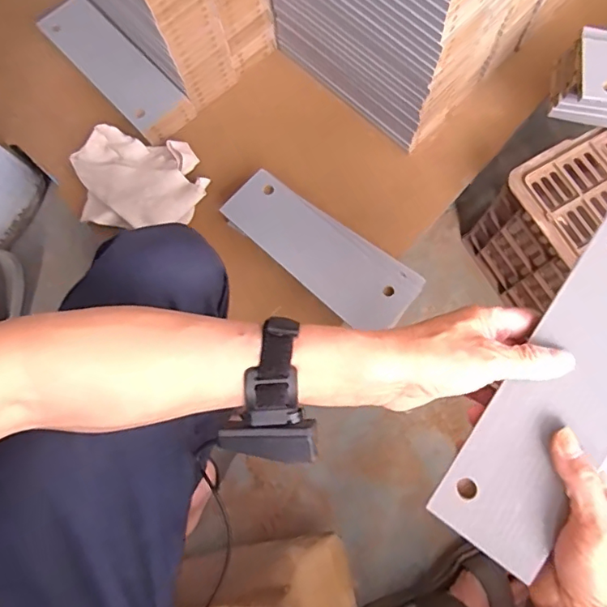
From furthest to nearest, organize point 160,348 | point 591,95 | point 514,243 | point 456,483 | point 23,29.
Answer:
point 23,29 → point 514,243 → point 591,95 → point 456,483 → point 160,348

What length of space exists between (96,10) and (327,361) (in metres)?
0.698

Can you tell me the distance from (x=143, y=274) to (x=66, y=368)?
0.102 meters

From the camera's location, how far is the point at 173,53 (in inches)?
24.74

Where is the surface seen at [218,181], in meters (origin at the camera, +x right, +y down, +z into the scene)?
(-0.122, -0.178, 0.722)

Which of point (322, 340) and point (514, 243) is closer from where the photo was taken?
point (322, 340)

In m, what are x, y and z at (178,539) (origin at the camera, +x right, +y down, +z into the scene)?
(-0.106, 0.199, 0.461)

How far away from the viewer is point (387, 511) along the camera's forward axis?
77.8 centimetres

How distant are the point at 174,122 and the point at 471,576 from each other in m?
0.750

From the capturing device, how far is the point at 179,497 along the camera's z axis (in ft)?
1.464

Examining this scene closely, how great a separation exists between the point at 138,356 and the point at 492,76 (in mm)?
669

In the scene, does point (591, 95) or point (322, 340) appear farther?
point (591, 95)

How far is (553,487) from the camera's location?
365 mm

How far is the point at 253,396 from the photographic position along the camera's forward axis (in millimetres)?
346

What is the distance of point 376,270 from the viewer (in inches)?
25.84

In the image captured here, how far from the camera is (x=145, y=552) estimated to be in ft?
1.472

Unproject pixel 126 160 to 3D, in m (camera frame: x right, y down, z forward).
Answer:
(-0.246, -0.201, 0.701)

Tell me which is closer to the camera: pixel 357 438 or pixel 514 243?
pixel 514 243

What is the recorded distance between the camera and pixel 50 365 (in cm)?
31.5

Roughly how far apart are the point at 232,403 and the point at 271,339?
0.183ft

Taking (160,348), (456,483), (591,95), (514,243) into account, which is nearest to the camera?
(160,348)

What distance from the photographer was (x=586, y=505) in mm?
336

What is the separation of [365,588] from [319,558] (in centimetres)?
15.6
